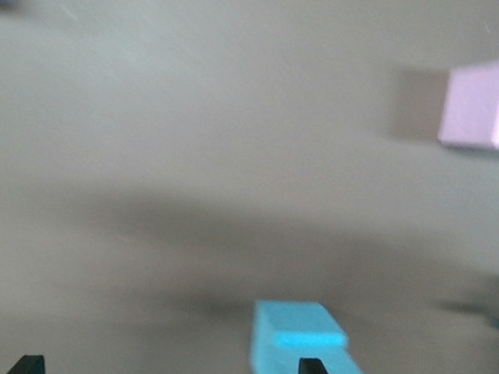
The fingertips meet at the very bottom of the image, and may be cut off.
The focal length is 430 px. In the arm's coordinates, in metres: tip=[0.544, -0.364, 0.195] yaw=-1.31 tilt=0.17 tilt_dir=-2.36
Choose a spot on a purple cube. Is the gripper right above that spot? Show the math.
Purple cube: at (498, 103)
Going straight down, the gripper lands at: (167, 223)
Offset right in the picture ≈ 0.234 m
Offset up in the picture ≈ 0.094 m
Picture right, in the arm's axes = (cos(yaw), sin(yaw)) = (cos(-1.31), sin(-1.31)) = (0.258, -0.966)
Picture up, in the arm's axes = (-sin(yaw), cos(yaw)) = (0.966, 0.258)
Move = offset right · picture right + offset up · picture up = 0.234 · (0.258, -0.966) + 0.094 · (0.966, 0.258) = (0.151, -0.202) m
Target = tip + move = (0.544, -0.364) + (0.151, -0.202) = (0.695, -0.566) m
Distance to move = √(0.151² + (-0.202)²) = 0.252 m
Lined up (within 0.02 m)? 0.252 ≥ 0.02, so no
